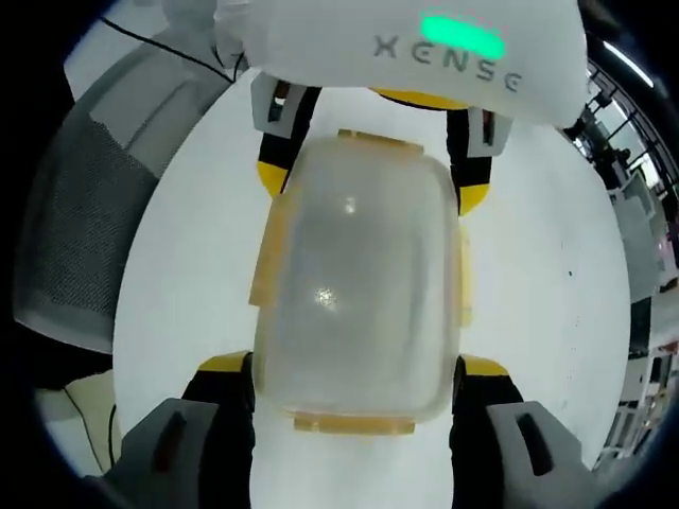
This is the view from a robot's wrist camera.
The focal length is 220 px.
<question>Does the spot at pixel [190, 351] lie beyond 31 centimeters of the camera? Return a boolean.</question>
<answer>False</answer>
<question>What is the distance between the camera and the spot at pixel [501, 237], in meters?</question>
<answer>About 0.218 meters.</answer>
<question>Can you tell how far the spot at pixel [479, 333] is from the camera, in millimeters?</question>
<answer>Its depth is about 183 millimeters.</answer>
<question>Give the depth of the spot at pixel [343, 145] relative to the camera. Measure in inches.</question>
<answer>It's roughly 5.2 inches from the lens.</answer>
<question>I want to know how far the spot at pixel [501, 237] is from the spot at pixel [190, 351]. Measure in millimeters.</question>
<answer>344 millimeters or so.</answer>
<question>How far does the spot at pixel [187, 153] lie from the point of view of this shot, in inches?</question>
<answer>Roughly 8.2 inches.</answer>
